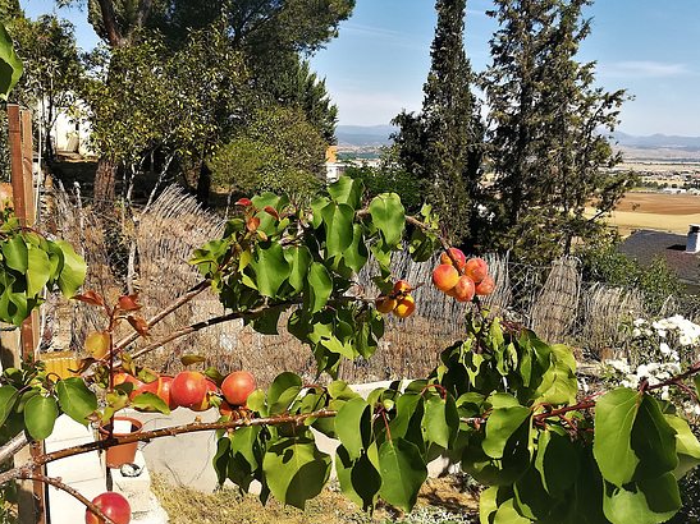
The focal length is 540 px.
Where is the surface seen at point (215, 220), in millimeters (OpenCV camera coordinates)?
(-1383, -427, 5545)

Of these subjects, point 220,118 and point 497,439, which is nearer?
point 497,439

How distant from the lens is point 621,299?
6049 millimetres

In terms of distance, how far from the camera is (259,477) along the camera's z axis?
2.57ft

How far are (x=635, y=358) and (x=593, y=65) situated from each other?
7607 mm

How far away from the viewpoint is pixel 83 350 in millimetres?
4580

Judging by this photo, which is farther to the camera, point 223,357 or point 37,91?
point 37,91

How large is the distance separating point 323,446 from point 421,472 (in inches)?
133

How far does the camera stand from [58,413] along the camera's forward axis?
0.80m

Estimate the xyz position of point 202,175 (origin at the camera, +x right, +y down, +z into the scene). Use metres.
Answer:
(-3.43, -2.01, 12.56)

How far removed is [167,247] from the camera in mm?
4781

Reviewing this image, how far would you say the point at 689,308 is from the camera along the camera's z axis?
5712 millimetres

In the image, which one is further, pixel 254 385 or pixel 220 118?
pixel 220 118

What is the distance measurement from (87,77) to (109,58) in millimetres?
453

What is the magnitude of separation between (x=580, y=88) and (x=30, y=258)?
11.2 m

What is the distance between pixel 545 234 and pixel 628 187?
175 cm

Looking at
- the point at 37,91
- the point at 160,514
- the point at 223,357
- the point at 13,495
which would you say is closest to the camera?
the point at 13,495

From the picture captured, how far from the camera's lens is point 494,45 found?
36.5 feet

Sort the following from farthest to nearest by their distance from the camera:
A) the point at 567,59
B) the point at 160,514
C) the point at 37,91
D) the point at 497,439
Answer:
the point at 567,59 > the point at 37,91 > the point at 160,514 > the point at 497,439

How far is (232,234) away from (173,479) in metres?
3.09

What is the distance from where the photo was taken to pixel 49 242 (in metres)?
0.89

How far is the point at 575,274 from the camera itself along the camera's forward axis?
611 cm

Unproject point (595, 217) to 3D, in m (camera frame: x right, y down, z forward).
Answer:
(4.66, -0.84, 10.39)
